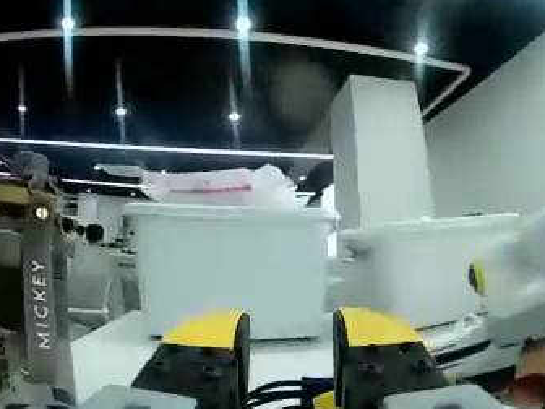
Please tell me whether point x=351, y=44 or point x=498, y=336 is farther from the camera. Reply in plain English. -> Point x=351, y=44, by depth.
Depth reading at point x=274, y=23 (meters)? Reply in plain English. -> Roughly 2.73 metres.
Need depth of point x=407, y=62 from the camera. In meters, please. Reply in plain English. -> 3.14 metres, roughly.
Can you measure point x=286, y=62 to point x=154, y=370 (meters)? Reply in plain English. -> That's roughly 3.55 metres.
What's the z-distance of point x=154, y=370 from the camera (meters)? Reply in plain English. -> Looks like 0.08 metres.
